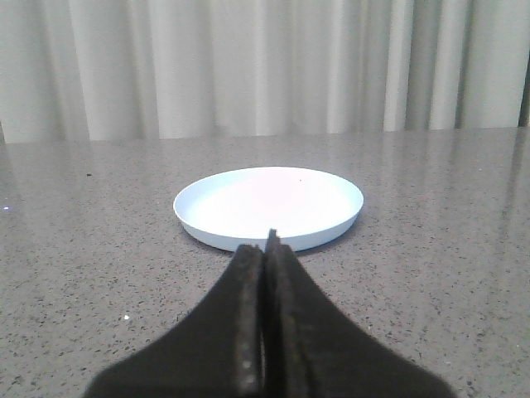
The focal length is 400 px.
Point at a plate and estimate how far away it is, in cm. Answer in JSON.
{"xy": [228, 209], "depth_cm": 42.8}
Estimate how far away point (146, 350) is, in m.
0.066
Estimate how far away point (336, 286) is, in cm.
28.9
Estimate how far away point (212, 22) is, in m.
0.708
